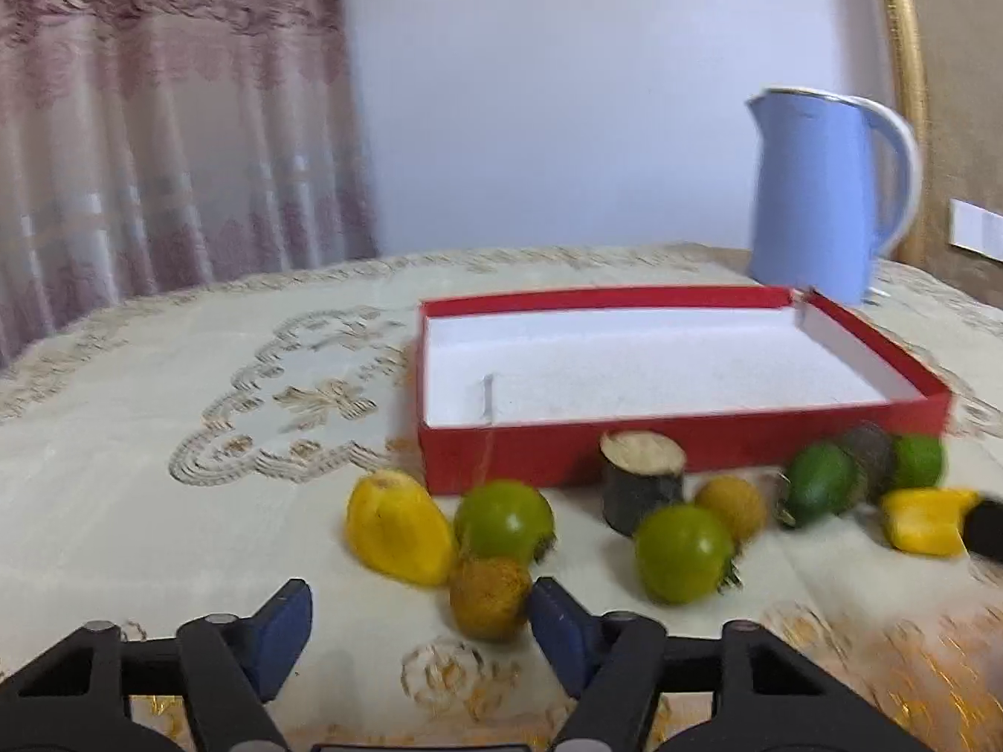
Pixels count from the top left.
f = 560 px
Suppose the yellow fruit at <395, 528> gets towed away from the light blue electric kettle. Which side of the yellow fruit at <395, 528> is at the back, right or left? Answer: Right.
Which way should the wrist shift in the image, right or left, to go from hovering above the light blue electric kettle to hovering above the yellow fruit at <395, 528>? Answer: Left.
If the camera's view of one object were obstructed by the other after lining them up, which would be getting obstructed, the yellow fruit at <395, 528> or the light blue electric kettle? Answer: The light blue electric kettle.
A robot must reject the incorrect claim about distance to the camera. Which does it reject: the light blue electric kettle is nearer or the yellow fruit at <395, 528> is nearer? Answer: The light blue electric kettle is nearer.
